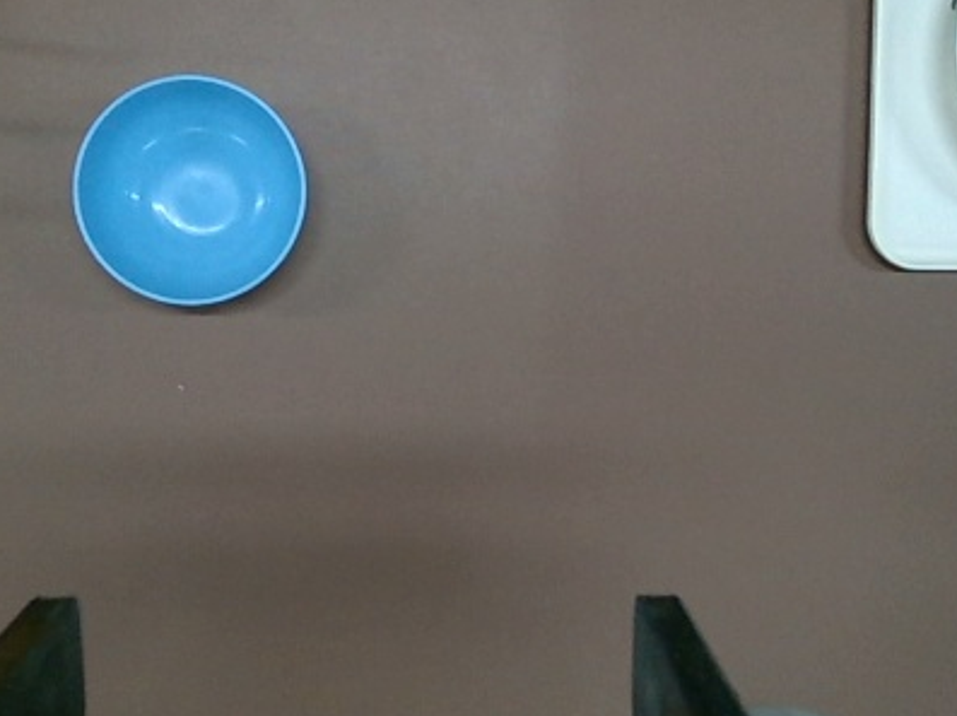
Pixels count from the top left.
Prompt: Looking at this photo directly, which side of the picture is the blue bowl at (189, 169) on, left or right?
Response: Left

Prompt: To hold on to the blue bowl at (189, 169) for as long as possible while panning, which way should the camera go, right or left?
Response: Left

